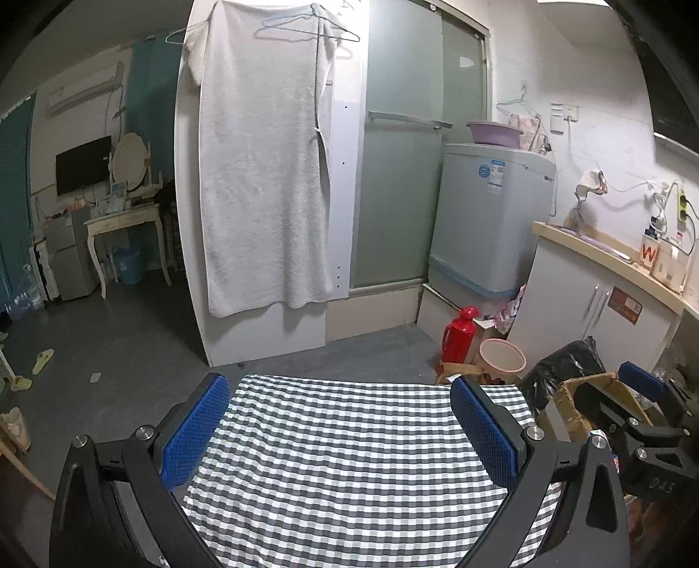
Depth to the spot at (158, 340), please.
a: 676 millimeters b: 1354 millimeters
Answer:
b
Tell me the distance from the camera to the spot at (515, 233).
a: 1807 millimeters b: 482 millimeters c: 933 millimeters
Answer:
c
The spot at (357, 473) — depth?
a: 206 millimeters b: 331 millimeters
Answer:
b
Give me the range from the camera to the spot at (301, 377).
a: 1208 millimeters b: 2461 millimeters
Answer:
a
